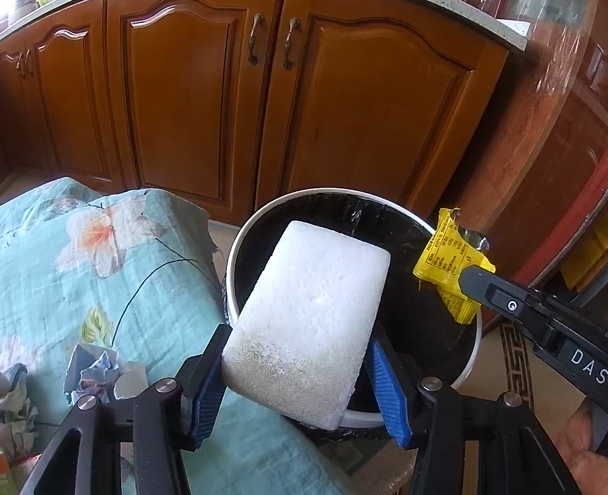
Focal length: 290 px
Estimate the camera's range to the point at [62, 307].
Options: 8.2 cm | 16.0 cm | 4.2 cm
-> 16.0 cm
Estimate depth: the point at [238, 301].
Options: 8.4 cm | 4.0 cm | 17.5 cm
-> 17.5 cm
Say the depth of the point at [505, 345].
Options: 77.0 cm | 47.4 cm | 29.2 cm | 18.0 cm
-> 77.0 cm
